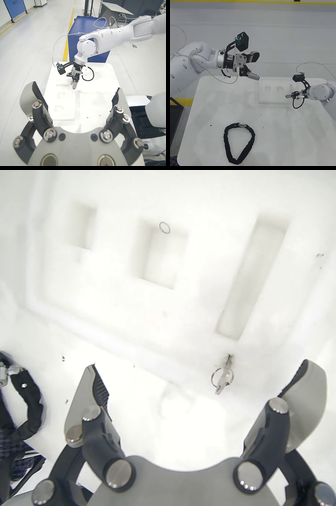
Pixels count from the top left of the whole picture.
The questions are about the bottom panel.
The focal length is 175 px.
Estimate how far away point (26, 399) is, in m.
0.30
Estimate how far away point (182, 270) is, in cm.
14.6
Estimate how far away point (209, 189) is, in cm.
12.2
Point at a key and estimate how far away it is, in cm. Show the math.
Location: (222, 378)
Edges: (216, 368), (232, 381)
Size in the image = sqrt((232 - 216)^2 + (381 - 368)^2) = 21 px
Physical size: about 1.8 cm
Depth = focal length * physical size / size in the image = 175 * 1.8 / 21 = 15.0 cm
